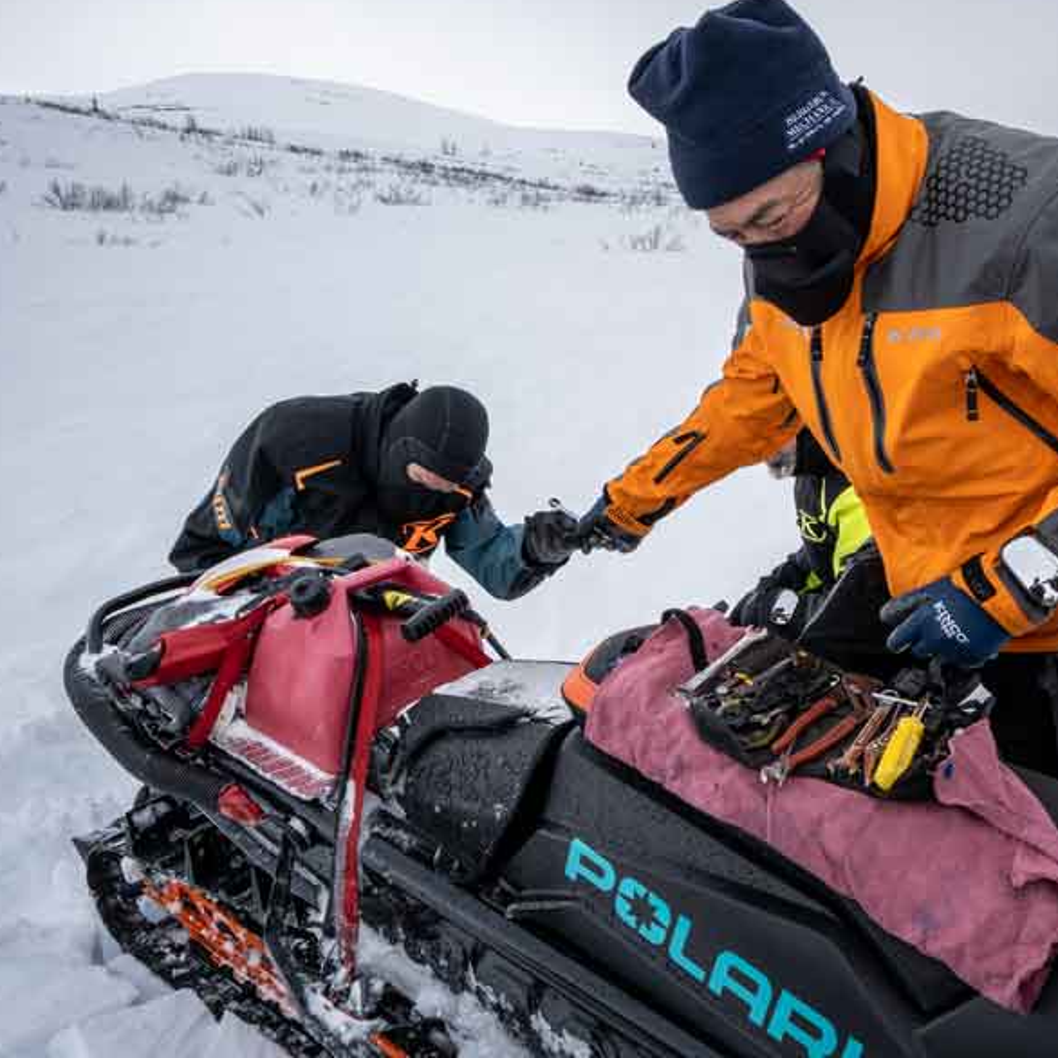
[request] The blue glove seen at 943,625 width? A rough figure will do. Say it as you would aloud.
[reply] ten centimetres
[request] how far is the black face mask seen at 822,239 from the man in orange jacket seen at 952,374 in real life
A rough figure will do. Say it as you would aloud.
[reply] twenty-three centimetres
